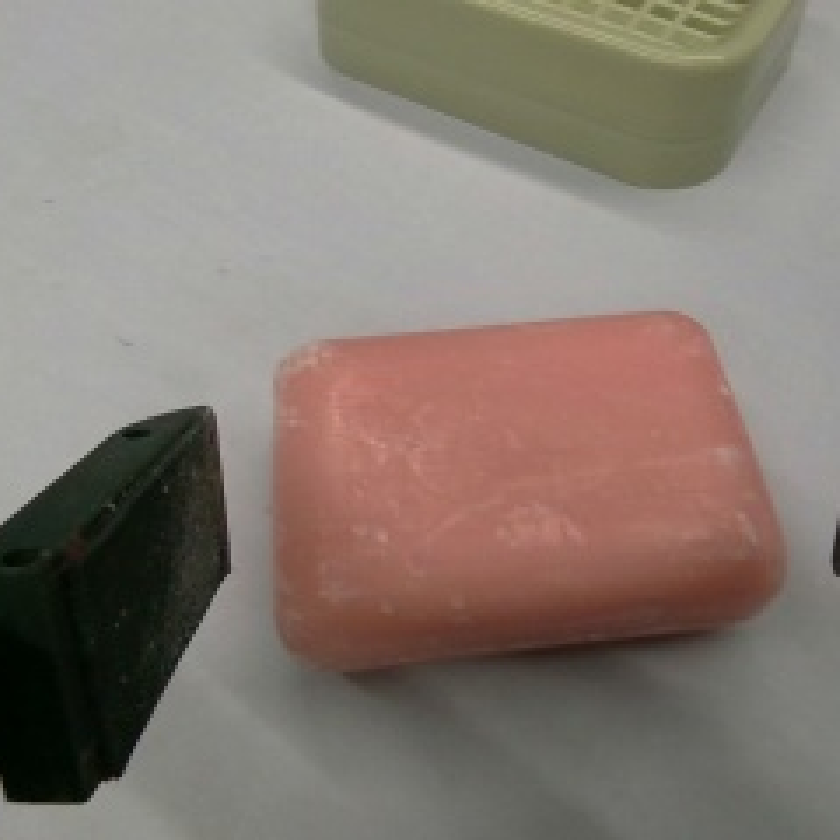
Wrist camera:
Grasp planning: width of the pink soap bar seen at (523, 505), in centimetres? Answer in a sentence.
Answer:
The estimated width of the pink soap bar seen at (523, 505) is 7.3 centimetres.
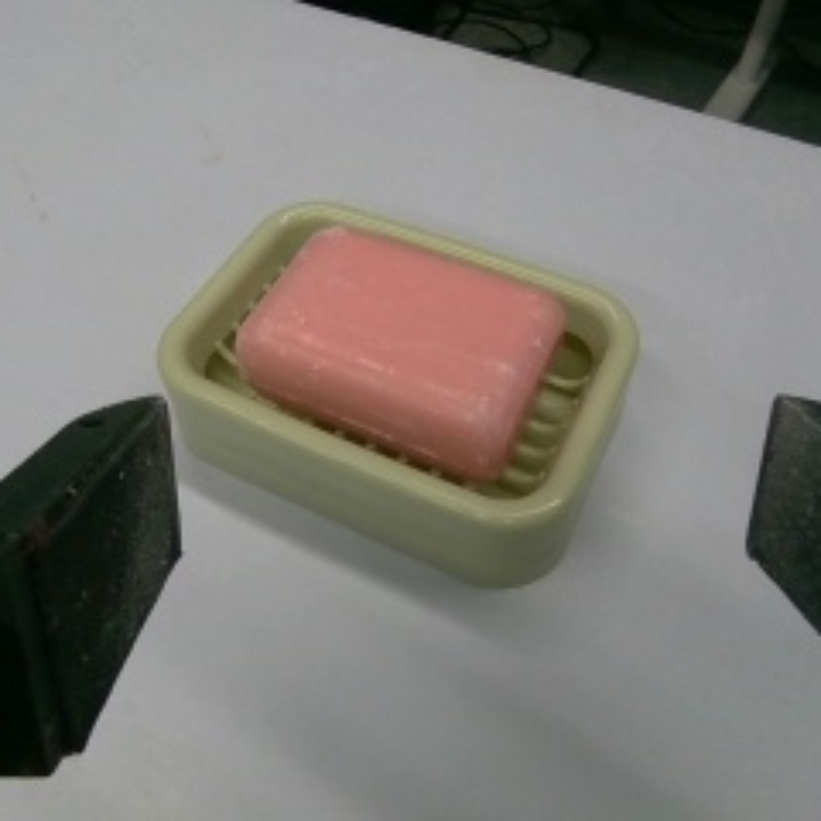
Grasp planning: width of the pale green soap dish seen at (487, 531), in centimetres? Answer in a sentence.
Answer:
The estimated width of the pale green soap dish seen at (487, 531) is 12.3 centimetres.
